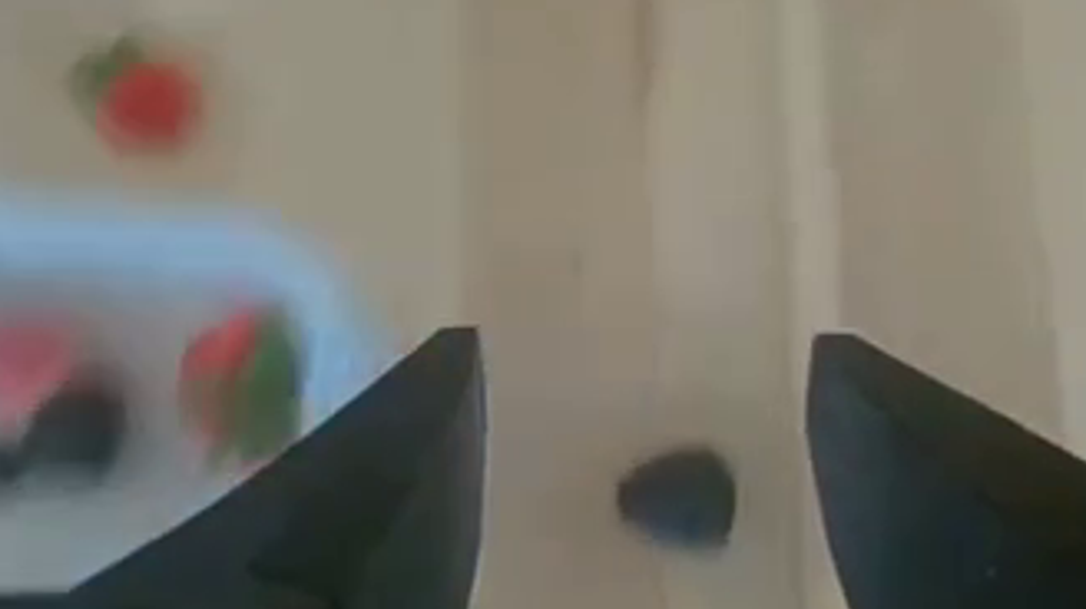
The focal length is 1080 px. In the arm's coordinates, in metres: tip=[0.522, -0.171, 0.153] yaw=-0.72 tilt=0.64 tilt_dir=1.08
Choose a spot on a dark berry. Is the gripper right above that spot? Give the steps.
Dark berry: at (677, 498)
Where the gripper would land: (699, 477)
Gap right in the picture ≈ -0.005 m
Gap up in the picture ≈ -0.005 m
Picture right, in the arm's axes = (cos(yaw), sin(yaw)) = (cos(-0.72), sin(-0.72)) = (0.752, -0.659)
Picture up, in the arm's axes = (-sin(yaw), cos(yaw)) = (0.659, 0.752)
Move = gap right × picture right + gap up × picture up = -0.005 × (0.752, -0.659) + (-0.005) × (0.659, 0.752) = (-0.007, 0.000) m
Target = tip + move = (0.522, -0.171) + (-0.007, 0.000) = (0.515, -0.171) m
Distance to move = √((-0.007)² + 0.000²) = 0.007 m
Lined up (within 0.02 m)? 0.007 < 0.02, so yes
